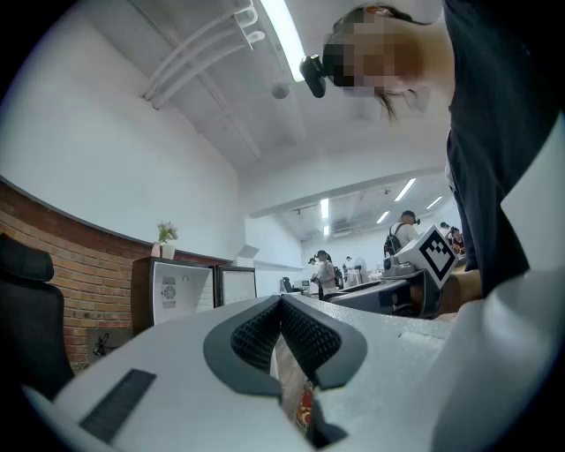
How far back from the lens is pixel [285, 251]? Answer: 3.85 meters
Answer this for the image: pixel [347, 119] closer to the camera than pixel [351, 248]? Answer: Yes
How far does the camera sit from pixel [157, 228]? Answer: 0.77 meters
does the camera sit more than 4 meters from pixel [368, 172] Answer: No
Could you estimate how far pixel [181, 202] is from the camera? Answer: 1.19 meters
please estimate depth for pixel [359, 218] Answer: 4.75 meters
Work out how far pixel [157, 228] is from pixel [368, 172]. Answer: 2.43 meters
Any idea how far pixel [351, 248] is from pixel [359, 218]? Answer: 1.21 meters
